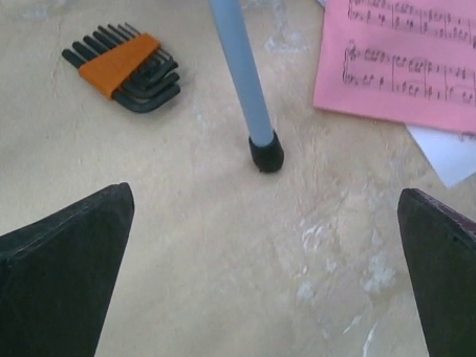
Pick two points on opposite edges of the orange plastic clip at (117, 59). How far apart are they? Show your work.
True size ≈ 4.7 cm
Edge pixels: (93, 85), (142, 34)
Size in pixels = √((142 - 93)² + (85 - 34)²) = 71 px
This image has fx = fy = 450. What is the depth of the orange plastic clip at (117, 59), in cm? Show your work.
Depth = focal length × true size / size in pixels = 450 × 4.7 / 71 = 29.8 cm
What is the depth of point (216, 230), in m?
0.264
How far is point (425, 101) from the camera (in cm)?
31.0
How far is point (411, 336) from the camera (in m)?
0.254
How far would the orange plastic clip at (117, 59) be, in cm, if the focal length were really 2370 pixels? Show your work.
Depth = focal length × true size / size in pixels = 2370 × 4.7 / 71 = 156.9 cm
